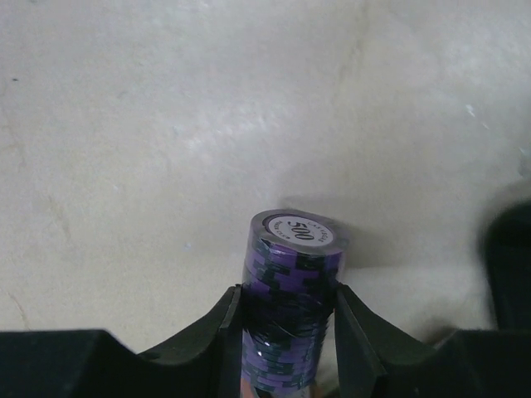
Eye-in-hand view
the purple chip roll at 295,265 sideways distance from gripper (cm; positive means right) = 0.2
viewer distance to the purple chip roll at 295,265 (cm) = 12.3
